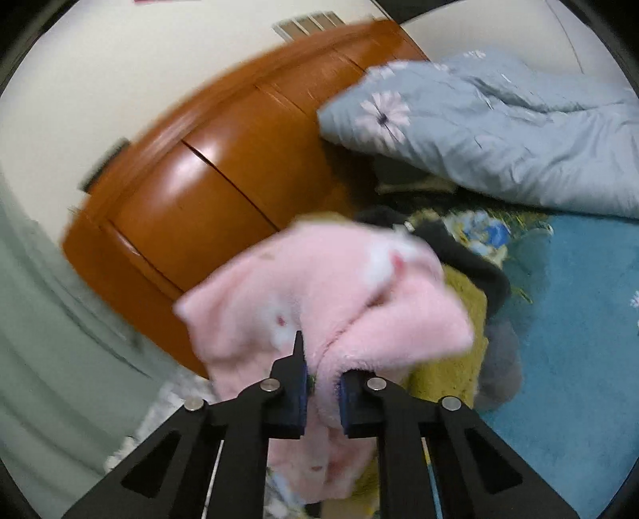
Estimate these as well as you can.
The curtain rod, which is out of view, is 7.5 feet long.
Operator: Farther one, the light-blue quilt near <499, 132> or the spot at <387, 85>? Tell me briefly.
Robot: That's the spot at <387, 85>.
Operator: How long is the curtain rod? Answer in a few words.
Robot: 7.5 feet
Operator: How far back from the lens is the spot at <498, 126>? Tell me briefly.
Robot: Looks like 37.8 cm.
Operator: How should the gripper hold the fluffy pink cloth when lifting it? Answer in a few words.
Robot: Pinch a fold firmly
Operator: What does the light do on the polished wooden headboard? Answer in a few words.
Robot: It leaves shiny reflections
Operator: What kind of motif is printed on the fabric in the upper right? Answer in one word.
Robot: Flowers
